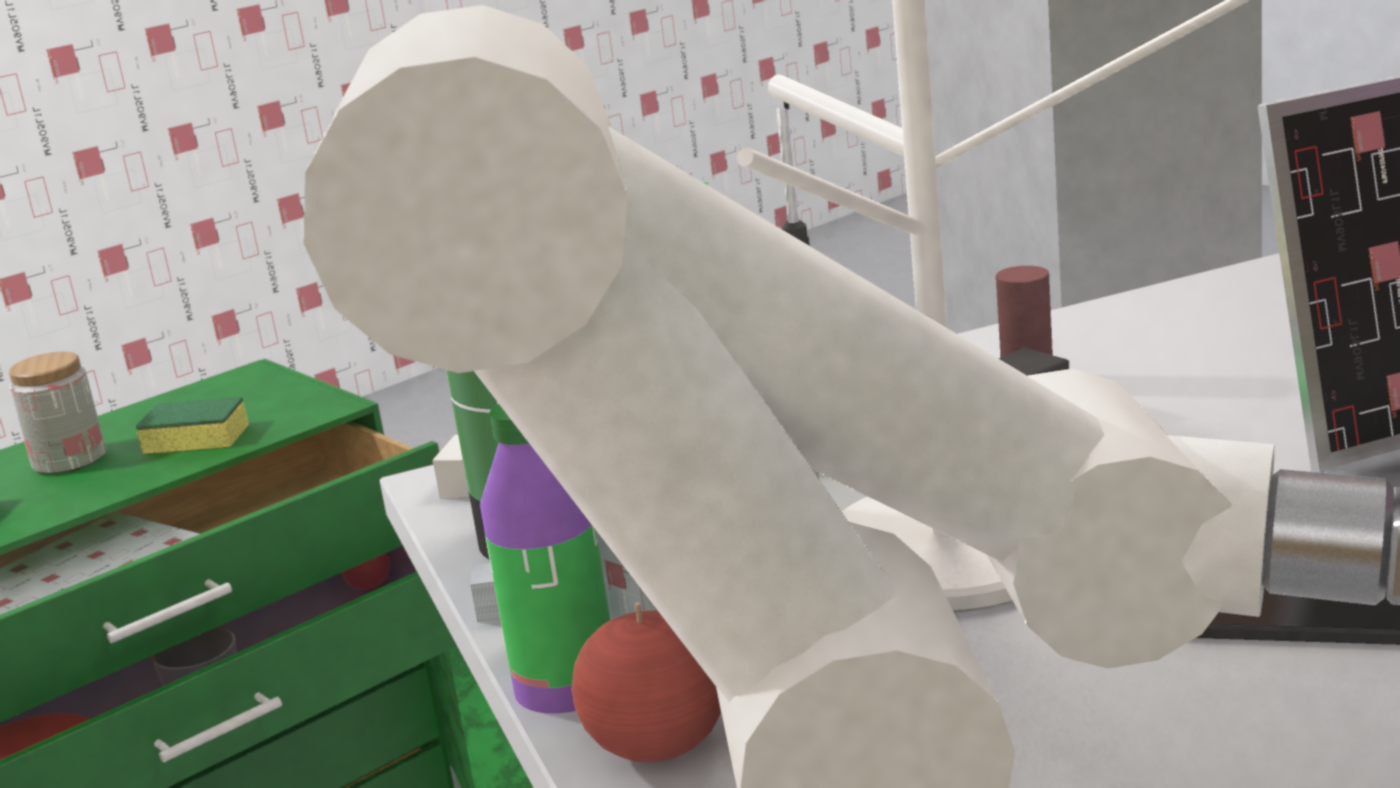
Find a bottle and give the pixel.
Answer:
(540, 571)

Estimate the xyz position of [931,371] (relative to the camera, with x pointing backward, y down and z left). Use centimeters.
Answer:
(-60.8, -0.8, -8.1)

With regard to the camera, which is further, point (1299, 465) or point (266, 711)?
point (266, 711)

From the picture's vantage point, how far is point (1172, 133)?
2.422m

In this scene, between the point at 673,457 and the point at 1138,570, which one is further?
the point at 1138,570

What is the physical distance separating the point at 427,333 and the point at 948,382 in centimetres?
20.4

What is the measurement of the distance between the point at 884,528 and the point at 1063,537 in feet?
1.070

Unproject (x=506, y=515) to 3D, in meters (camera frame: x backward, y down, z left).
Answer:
(-0.833, 0.058, 0.093)

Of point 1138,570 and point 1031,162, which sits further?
point 1031,162

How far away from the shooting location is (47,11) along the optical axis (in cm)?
334.3

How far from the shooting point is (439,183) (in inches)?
18.90

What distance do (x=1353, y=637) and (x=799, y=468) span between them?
40.9 cm

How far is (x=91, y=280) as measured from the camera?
138.10 inches

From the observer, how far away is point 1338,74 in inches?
174.63

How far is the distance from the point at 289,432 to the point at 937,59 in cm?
114.1

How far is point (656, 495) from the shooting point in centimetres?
53.7

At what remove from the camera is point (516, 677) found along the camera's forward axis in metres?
0.874

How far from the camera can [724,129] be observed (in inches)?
178.88
